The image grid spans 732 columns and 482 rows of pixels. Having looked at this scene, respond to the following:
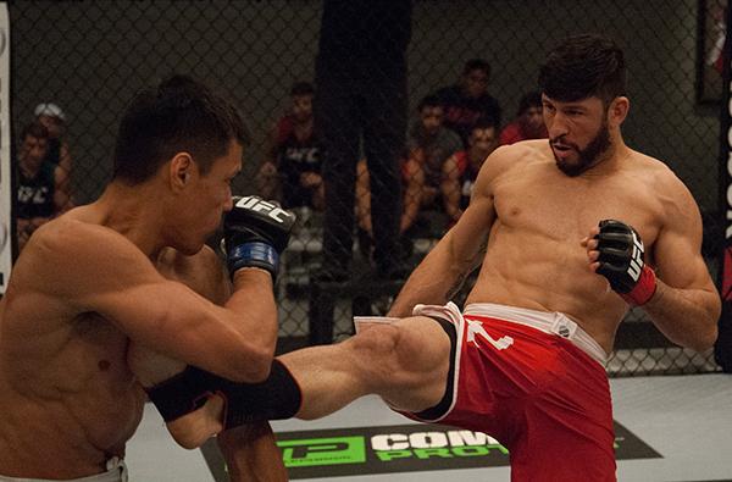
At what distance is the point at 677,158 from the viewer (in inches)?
496

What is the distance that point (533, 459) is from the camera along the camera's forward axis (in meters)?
4.33

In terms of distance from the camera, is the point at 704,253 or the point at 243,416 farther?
the point at 704,253

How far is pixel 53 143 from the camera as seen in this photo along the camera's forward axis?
9444mm

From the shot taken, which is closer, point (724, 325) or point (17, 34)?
point (724, 325)

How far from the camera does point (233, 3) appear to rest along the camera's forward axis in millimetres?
11870

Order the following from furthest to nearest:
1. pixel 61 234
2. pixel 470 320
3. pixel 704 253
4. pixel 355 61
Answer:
1. pixel 704 253
2. pixel 355 61
3. pixel 470 320
4. pixel 61 234

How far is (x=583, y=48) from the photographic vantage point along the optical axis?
173 inches

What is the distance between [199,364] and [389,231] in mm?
4566

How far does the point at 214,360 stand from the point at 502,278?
61.4 inches

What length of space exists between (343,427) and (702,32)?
6126mm

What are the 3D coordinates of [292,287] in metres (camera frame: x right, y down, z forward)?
(-0.36, 0.22, 9.92)

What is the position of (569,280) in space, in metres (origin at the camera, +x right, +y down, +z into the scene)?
(0.45, 0.09, 4.53)

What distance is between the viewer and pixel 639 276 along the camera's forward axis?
4.00m

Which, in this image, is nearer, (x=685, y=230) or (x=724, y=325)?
(x=685, y=230)

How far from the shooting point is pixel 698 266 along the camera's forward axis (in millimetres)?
4426

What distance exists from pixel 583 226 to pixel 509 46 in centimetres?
792

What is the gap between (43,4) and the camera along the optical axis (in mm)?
11473

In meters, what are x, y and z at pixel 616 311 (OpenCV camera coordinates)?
(0.56, 0.16, 4.58)

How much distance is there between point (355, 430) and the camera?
6583 millimetres

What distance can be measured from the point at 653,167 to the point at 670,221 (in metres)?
0.21

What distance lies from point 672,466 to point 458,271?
4.59 ft

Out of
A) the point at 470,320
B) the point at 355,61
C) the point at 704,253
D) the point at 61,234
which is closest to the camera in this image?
the point at 61,234
